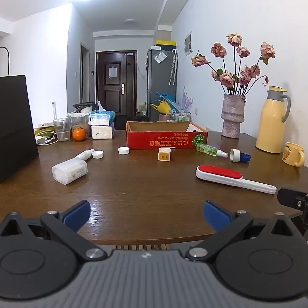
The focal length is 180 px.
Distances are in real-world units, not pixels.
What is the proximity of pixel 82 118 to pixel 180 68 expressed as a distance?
2.69 meters

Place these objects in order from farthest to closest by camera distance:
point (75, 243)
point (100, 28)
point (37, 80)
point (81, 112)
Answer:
point (100, 28), point (37, 80), point (81, 112), point (75, 243)

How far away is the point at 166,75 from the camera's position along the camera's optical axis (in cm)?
322.1

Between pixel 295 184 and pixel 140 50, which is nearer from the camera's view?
pixel 295 184

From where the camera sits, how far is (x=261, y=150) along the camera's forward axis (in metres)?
0.75

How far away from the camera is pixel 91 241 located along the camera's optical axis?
0.869ft

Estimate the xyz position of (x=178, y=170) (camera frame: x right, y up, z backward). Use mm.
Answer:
(73, -48, -529)

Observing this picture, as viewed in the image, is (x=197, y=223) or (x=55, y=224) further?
(x=197, y=223)

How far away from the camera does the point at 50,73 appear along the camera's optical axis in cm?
247.4

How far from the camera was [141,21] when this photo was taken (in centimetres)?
335.2

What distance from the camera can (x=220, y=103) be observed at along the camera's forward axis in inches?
62.98

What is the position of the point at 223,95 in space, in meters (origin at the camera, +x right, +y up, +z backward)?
(0.656, 0.555, -1.526)

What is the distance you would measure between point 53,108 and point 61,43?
3.905 ft

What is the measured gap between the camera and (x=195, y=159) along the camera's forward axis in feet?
2.00

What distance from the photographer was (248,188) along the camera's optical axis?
41.8 cm

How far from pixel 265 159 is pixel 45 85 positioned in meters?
3.29

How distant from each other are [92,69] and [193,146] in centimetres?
464.0
